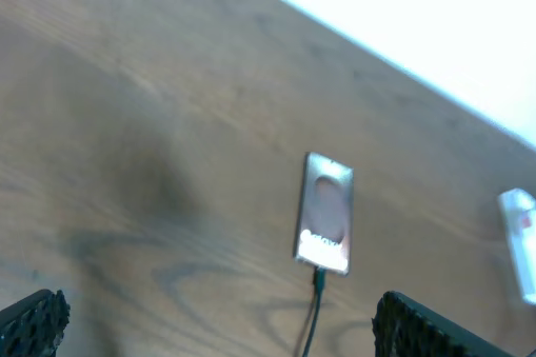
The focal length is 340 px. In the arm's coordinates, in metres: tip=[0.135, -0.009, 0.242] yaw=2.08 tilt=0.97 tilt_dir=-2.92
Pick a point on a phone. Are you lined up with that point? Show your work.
Phone: pixel (325, 204)
Where the gripper would land if it went straight down: (110, 343)
Gap right in the picture ≈ 0.256 m
Gap up in the picture ≈ 0.179 m
Picture right, in the arm's axes = (cos(yaw), sin(yaw)) = (cos(2.08), sin(2.08)) = (-0.487, 0.873)
Picture up, in the arm's axes = (-sin(yaw), cos(yaw)) = (-0.873, -0.487)
Move = gap right · picture right + gap up · picture up = 0.256 · (-0.487, 0.873) + 0.179 · (-0.873, -0.487) = (-0.281, 0.136) m
New position = tip + move = (0.135, -0.009) + (-0.281, 0.136) = (-0.146, 0.127) m
Length of the move = √((-0.281)² + 0.136²) = 0.312 m
Lined up (within 0.02 m)? 0.312 ≥ 0.02, so no
